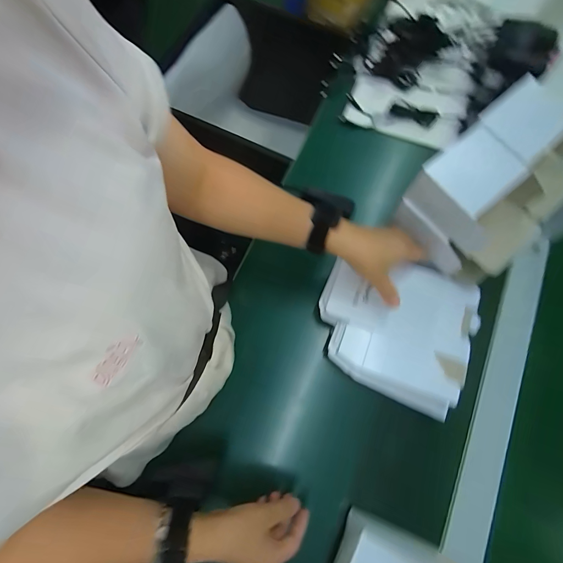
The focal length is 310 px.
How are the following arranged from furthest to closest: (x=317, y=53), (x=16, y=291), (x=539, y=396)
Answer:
(x=317, y=53)
(x=539, y=396)
(x=16, y=291)

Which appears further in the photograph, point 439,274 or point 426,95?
point 426,95

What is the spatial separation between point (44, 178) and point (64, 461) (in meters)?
0.16

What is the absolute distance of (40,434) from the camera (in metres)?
0.17

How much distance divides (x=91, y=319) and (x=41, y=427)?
61mm

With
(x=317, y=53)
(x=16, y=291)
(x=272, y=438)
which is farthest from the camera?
(x=317, y=53)

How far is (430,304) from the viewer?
43.7 centimetres

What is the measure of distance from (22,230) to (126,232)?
4.9 cm

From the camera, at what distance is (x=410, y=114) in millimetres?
590

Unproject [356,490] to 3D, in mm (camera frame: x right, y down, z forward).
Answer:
(99, 277, 414)

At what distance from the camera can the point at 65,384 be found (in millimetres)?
176

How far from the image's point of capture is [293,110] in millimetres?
1050

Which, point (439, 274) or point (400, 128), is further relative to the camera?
point (400, 128)

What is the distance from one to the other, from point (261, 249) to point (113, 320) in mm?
302

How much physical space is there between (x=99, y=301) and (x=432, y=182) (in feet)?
1.21

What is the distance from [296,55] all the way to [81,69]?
914 millimetres

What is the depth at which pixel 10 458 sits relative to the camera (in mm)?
156

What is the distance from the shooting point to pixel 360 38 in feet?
2.07

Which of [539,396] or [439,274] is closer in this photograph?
[439,274]

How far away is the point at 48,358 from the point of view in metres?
0.17

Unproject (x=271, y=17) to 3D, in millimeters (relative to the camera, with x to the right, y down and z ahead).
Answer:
(-26, -707, 836)

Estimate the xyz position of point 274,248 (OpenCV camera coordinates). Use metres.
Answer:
(-0.011, -0.049, 0.471)

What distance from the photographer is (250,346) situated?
18.99 inches
